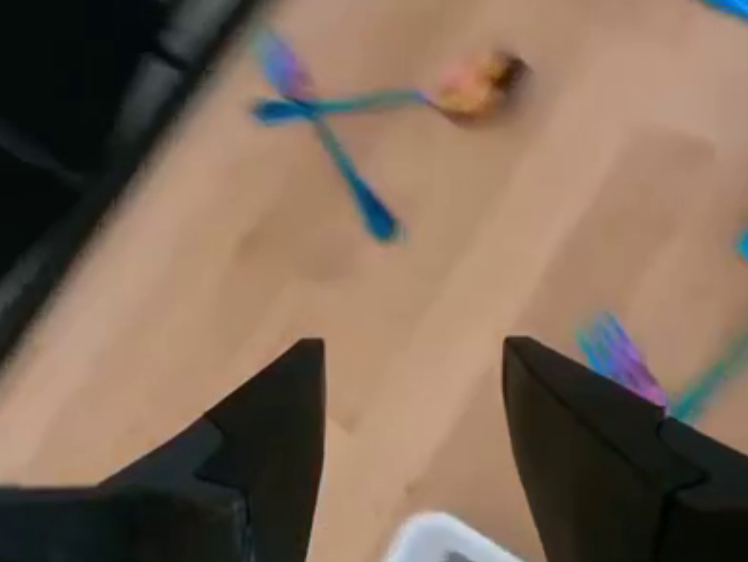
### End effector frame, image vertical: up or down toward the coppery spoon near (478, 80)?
Up

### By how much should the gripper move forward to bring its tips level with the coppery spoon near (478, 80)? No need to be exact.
0.32m

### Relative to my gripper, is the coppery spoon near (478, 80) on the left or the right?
Right

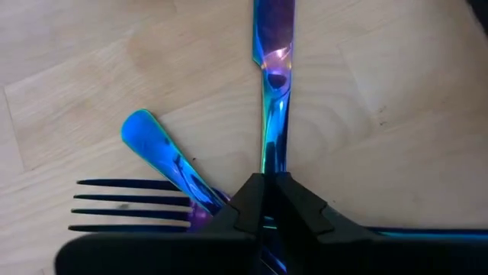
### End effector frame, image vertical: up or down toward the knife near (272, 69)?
Up

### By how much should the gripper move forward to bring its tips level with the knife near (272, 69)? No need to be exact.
0.02m

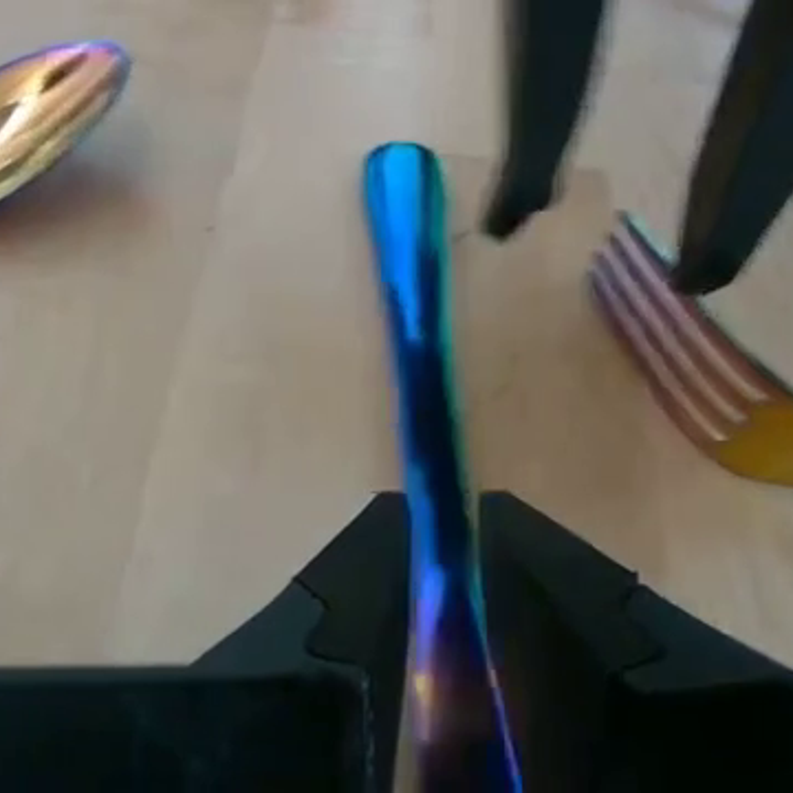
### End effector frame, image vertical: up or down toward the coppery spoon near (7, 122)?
Up

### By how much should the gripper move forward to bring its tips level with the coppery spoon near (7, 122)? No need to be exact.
0.06m

